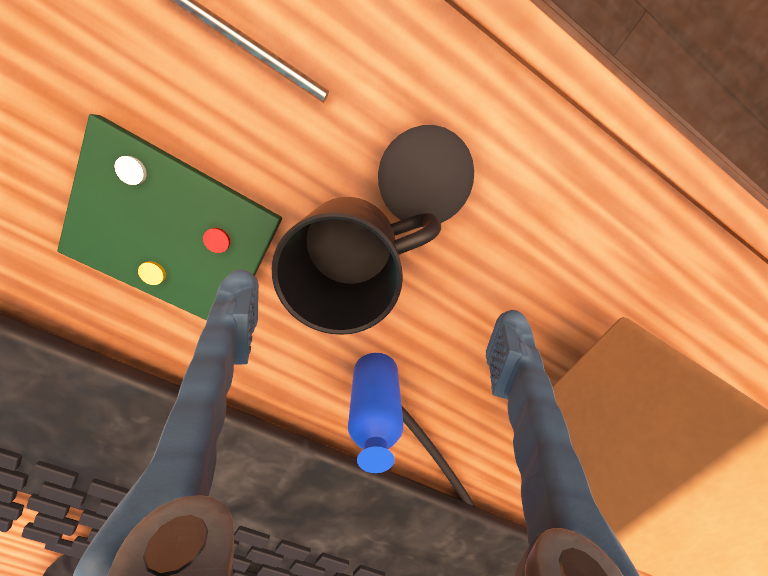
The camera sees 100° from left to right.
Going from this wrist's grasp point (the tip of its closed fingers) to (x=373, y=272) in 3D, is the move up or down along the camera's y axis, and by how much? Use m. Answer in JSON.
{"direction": "up", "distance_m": 0.030}

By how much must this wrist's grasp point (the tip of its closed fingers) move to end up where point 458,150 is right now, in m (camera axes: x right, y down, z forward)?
(0.062, -0.124, 0.081)

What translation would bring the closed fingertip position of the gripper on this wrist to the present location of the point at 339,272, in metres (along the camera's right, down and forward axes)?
(-0.040, -0.030, 0.135)

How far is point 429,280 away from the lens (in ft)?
1.061

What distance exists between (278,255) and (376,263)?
11.1 centimetres

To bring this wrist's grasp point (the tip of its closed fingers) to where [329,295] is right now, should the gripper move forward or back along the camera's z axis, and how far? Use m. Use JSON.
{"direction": "forward", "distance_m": 0.109}

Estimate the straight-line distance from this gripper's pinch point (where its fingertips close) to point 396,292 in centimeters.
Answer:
5.3

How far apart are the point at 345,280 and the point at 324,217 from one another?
0.116 m

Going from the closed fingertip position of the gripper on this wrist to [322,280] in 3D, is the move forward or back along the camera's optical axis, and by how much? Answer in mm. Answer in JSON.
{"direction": "forward", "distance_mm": 125}

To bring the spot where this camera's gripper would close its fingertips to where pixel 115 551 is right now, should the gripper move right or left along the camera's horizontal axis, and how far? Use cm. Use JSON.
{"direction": "left", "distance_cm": 4.4}

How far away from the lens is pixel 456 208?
0.276 m

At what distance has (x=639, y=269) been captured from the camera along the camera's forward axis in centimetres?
32.4

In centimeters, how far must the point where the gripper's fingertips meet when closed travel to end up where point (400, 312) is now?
16.2

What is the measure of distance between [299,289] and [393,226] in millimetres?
94

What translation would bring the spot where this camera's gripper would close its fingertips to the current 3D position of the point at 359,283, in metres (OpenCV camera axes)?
(-0.021, -0.020, 0.137)

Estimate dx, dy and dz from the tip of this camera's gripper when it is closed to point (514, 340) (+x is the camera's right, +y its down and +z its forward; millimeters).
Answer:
(63, 9, -26)

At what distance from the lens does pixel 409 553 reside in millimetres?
442

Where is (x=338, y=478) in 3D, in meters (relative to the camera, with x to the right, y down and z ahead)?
(-0.054, 0.225, 0.382)

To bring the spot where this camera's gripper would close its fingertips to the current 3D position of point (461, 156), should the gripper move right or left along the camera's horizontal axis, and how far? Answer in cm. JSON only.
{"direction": "right", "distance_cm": 6.5}

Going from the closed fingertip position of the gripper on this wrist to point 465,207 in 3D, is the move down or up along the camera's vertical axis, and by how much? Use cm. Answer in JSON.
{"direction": "up", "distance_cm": 8.9}
